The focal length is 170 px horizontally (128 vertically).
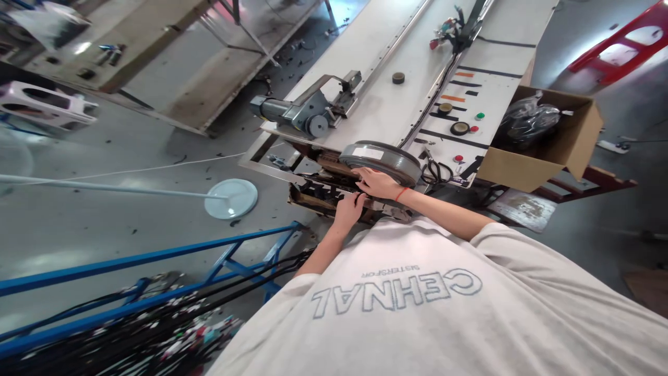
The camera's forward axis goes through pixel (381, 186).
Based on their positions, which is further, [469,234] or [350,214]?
[350,214]

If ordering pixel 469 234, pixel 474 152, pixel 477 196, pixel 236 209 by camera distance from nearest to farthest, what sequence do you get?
1. pixel 469 234
2. pixel 474 152
3. pixel 477 196
4. pixel 236 209

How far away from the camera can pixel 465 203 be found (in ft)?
4.483

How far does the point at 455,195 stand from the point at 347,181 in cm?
85.2

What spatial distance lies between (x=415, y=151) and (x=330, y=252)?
455 millimetres

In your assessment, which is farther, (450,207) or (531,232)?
(531,232)

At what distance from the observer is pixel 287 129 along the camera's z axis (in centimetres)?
63.7

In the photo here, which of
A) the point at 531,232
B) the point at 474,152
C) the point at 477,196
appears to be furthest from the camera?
the point at 477,196

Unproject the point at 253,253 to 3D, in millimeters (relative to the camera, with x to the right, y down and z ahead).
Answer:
(-1094, 755, 1412)

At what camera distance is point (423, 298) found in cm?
16.2

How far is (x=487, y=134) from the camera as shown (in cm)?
55.4

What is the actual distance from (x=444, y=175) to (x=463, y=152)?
12.4 cm

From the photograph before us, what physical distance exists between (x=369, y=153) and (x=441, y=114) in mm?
407

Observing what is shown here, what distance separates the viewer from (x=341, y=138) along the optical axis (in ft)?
1.932

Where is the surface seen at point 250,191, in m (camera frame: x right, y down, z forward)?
(-1.219, 0.061, 1.537)

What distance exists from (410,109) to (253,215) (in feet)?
5.740

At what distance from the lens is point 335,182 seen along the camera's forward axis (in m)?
1.000

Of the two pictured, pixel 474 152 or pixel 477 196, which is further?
pixel 477 196

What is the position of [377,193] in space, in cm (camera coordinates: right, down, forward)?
(-0.9, 2.3, 39.1)

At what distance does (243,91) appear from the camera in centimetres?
172.3

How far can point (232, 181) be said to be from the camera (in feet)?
5.415

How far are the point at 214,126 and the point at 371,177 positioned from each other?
232.4 cm

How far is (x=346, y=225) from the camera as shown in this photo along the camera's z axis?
40.5cm
